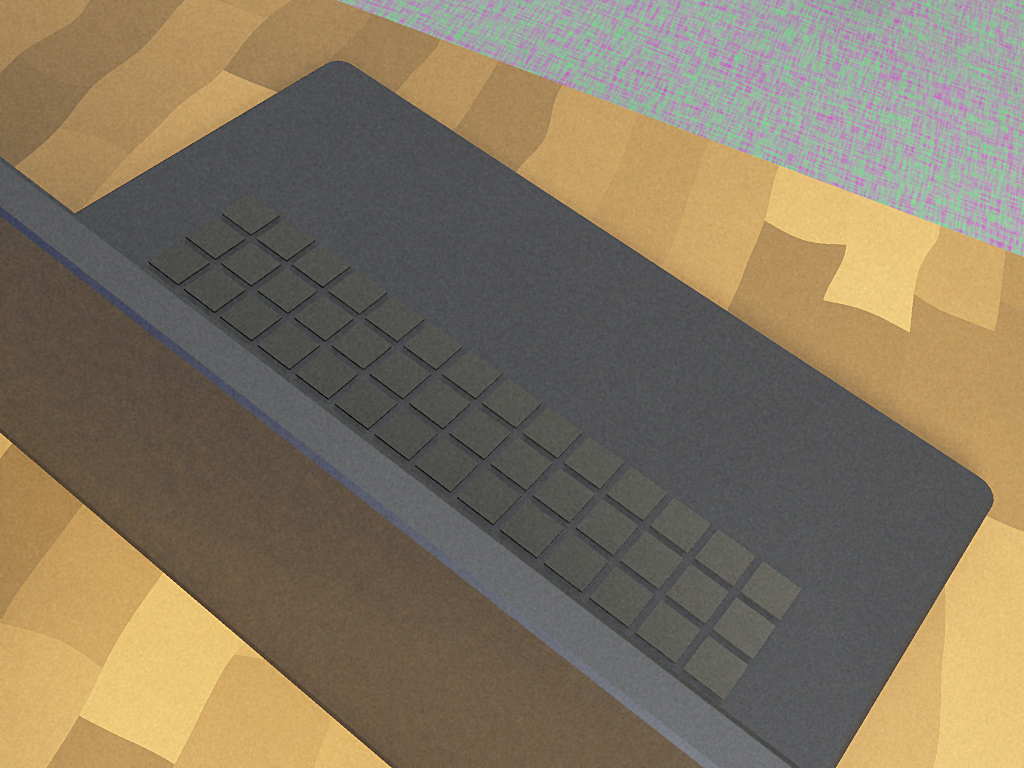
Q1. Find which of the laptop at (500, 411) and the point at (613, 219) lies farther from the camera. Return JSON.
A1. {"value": "point at (613, 219)"}

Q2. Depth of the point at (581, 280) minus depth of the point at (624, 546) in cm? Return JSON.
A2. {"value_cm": 7.5}

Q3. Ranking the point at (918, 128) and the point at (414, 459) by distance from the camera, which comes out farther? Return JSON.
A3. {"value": "point at (918, 128)"}

